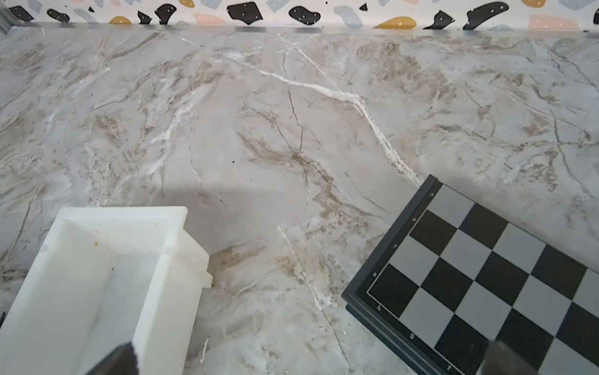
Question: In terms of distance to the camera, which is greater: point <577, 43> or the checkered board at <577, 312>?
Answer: point <577, 43>

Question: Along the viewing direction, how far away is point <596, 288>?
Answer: 23.3 centimetres

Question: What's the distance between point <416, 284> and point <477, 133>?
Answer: 17.8 centimetres

